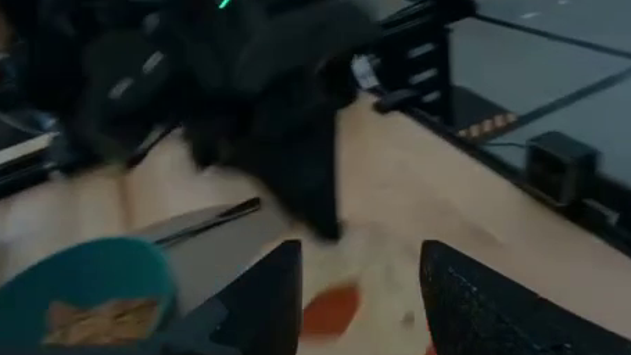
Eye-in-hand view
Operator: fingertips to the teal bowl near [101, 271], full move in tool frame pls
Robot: 18.3 centimetres left, then 12.1 centimetres down, then 19.9 centimetres forward
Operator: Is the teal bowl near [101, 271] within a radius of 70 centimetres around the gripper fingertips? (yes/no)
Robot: yes
